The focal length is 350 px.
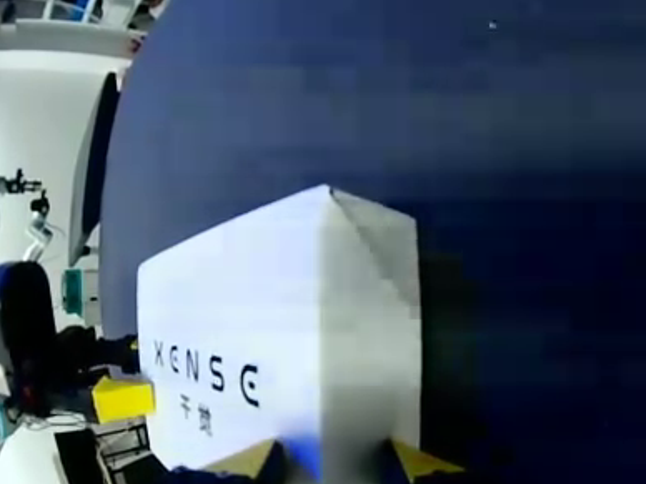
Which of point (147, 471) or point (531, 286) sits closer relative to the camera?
point (531, 286)

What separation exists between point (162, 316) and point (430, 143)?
0.171 metres

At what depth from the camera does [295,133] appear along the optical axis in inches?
7.03

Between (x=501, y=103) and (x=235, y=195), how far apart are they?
0.164 m

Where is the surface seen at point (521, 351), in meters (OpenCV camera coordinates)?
(0.061, 0.031, 0.091)

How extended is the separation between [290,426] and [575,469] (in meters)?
0.094

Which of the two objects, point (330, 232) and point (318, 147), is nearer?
point (330, 232)

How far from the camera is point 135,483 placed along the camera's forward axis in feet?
6.257

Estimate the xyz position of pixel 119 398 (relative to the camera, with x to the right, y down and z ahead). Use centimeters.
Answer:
(-14.2, 10.1, 19.2)

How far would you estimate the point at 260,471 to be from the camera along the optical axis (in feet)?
0.249

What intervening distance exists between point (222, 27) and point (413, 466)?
1.157ft

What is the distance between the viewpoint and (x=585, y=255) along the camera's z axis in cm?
8.0

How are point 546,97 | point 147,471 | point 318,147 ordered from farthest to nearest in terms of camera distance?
point 147,471
point 318,147
point 546,97

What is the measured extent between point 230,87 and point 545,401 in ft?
0.880

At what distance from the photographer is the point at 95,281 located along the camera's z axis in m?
2.288

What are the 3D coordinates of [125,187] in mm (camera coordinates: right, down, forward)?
(-306, -98, 482)

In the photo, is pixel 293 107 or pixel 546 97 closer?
pixel 546 97

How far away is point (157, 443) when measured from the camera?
8.01 inches

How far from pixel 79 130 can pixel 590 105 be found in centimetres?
354.7

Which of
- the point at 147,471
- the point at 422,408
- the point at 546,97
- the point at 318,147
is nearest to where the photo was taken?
the point at 546,97

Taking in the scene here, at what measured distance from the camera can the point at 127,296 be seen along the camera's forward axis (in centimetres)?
42.8

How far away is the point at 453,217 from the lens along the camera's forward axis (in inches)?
4.45

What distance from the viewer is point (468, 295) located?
106 mm
